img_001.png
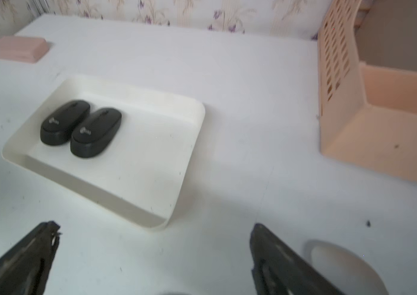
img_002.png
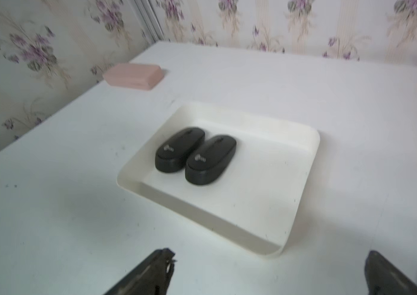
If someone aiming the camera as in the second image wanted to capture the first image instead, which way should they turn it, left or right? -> right
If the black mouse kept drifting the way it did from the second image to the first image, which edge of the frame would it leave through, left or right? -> left
